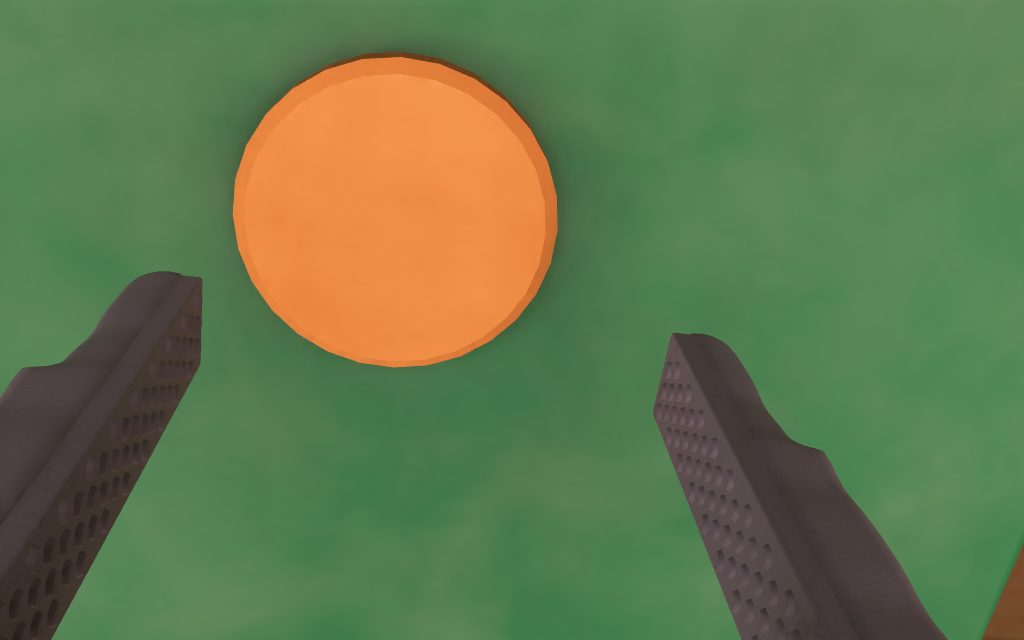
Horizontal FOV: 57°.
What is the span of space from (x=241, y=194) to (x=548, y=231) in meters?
0.067

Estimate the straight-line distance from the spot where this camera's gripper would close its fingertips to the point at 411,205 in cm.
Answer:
5.1

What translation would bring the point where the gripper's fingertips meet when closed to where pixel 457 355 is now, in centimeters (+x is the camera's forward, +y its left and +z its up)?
(5.7, 0.0, -0.4)

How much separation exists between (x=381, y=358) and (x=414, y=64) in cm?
6.7

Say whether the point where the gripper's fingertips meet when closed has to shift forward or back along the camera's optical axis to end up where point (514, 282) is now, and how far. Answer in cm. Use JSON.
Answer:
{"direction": "forward", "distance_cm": 4.8}

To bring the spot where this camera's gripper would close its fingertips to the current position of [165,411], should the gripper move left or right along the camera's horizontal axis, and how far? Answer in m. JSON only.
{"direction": "left", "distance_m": 0.039}

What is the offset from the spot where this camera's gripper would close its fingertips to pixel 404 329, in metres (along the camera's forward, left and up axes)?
(0.052, 0.012, 0.003)

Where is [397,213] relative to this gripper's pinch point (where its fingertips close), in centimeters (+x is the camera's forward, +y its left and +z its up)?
(4.0, 1.2, 2.8)

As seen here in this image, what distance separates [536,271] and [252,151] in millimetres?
67

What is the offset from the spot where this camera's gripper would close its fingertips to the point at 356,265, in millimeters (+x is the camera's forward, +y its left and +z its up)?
(45, 22, 17)

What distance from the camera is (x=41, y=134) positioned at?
0.208m

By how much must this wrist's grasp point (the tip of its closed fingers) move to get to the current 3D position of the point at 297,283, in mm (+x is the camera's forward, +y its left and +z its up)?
(46, 35, 13)

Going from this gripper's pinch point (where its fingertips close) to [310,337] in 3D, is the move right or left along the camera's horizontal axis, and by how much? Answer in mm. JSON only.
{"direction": "left", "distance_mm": 34}

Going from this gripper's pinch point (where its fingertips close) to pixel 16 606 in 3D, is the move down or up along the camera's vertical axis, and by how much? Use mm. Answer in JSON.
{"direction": "down", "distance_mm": 23}

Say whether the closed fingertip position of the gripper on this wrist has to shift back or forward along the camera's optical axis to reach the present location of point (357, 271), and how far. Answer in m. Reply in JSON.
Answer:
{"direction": "forward", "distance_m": 0.045}

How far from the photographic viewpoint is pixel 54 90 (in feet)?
0.670

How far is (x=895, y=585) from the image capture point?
108 millimetres

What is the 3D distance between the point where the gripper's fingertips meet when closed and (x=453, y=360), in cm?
6.8

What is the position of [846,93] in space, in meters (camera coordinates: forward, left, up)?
(0.214, -0.075, 0.051)

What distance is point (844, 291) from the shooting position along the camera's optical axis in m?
0.234
